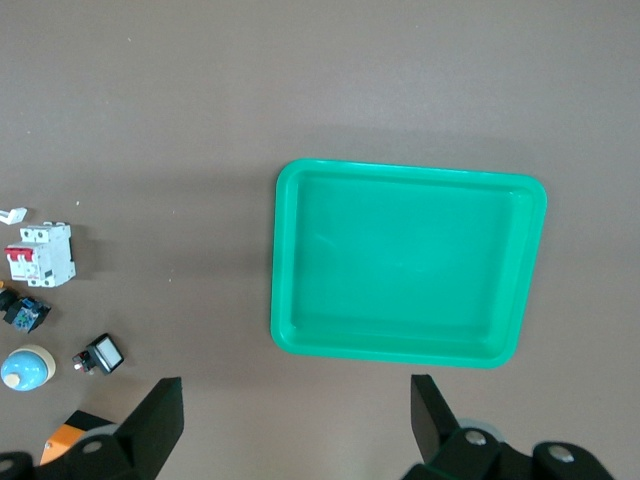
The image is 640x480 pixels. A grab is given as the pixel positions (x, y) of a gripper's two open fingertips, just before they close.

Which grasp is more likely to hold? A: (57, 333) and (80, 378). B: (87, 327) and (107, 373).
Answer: B

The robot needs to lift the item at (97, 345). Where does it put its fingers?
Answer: [[82, 341], [115, 372]]

